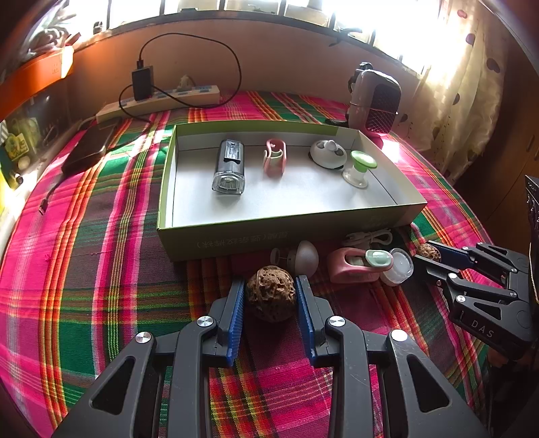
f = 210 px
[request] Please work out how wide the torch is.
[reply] roughly 2.4 centimetres
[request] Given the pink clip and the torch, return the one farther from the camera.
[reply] Probably the pink clip.
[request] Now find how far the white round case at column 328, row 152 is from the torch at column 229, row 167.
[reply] Looks like 12.2 centimetres.
